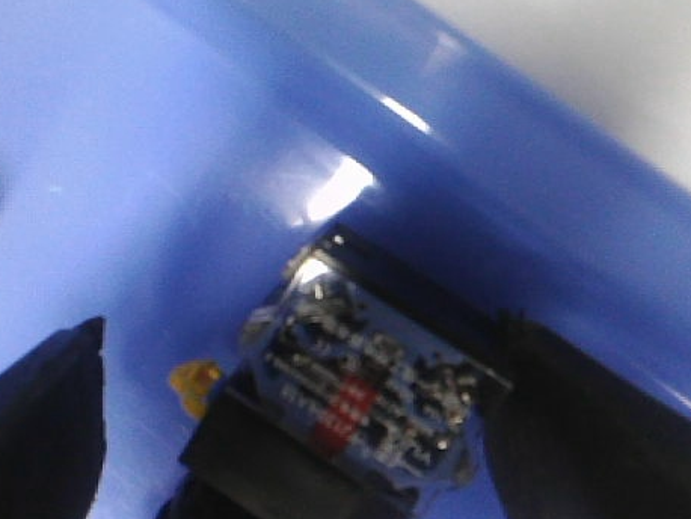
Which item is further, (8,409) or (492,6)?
(492,6)

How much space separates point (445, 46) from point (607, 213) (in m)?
0.03

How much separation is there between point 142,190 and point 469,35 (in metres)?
0.07

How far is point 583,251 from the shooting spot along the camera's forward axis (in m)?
0.10

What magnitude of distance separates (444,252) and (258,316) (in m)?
0.04

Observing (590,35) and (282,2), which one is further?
(590,35)

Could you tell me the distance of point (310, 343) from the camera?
0.349ft

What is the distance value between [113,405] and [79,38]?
0.07m

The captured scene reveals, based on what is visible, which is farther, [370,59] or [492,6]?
[492,6]

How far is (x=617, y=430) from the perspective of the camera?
87 millimetres

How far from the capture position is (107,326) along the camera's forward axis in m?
0.14

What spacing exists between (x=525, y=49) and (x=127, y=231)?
0.08 metres

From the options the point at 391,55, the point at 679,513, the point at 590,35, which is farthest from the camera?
the point at 590,35

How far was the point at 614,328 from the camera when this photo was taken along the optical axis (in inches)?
4.97

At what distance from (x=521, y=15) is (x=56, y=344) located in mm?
92

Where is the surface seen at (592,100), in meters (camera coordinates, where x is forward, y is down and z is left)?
(0.127, -0.027, -0.041)

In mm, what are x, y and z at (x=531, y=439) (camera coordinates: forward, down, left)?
(107, 25, -25)

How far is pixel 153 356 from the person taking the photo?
5.63 inches

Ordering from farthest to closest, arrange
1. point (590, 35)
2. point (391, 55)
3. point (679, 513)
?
1. point (590, 35)
2. point (391, 55)
3. point (679, 513)

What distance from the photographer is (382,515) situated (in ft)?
0.37

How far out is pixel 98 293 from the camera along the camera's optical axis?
0.466 feet

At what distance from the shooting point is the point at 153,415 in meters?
0.15

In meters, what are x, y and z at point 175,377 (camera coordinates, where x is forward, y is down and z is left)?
(0.125, 0.020, 0.029)
